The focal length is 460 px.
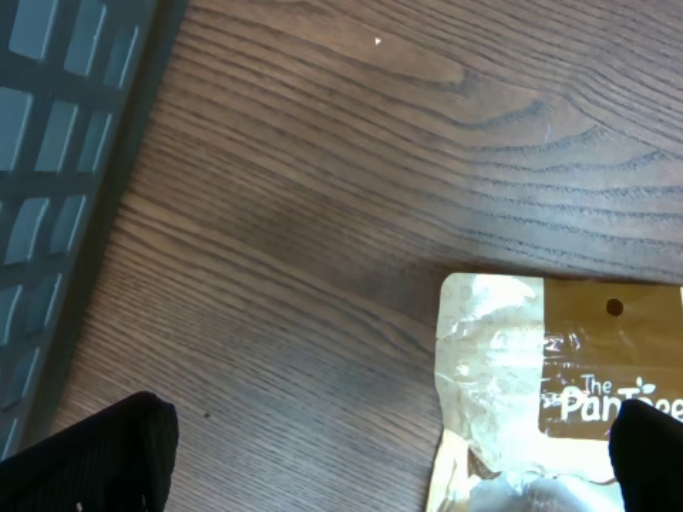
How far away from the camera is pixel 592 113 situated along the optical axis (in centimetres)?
20.8

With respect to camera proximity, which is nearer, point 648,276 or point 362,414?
point 648,276

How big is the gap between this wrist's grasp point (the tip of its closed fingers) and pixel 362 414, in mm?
159

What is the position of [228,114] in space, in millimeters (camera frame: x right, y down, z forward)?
(-57, -72, 240)

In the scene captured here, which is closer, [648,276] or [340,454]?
[648,276]

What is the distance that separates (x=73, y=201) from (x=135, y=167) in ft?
0.186

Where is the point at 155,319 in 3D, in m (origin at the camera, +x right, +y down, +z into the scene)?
(-0.100, 0.034, 0.260)

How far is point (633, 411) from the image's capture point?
0.083 m

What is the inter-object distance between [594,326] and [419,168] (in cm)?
10.8

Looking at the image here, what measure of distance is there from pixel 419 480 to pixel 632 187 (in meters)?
0.185

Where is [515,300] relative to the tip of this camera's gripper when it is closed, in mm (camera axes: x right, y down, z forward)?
(63, -16, 89)

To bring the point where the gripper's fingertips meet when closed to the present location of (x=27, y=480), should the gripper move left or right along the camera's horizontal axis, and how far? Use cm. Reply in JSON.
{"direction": "left", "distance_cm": 5.1}

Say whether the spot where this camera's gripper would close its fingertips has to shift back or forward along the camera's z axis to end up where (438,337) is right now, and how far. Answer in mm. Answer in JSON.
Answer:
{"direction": "forward", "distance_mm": 96}

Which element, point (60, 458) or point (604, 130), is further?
point (604, 130)

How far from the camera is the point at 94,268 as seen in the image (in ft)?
0.846

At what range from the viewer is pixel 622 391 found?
18.0 centimetres

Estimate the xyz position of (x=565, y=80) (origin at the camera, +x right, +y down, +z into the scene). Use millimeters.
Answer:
(106, -83, 209)

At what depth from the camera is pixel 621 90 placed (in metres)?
0.205

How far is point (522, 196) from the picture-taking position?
218 millimetres

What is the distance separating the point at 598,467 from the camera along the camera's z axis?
18.7 centimetres

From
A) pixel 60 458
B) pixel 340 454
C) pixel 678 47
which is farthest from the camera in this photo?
pixel 340 454

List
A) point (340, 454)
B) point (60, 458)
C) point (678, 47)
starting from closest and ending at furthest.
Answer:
point (60, 458), point (678, 47), point (340, 454)

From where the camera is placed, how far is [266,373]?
0.253 metres

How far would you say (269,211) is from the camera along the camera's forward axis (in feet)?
0.794

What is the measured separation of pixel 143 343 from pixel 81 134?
0.399ft

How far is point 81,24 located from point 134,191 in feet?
0.333

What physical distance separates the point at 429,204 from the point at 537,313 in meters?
0.076
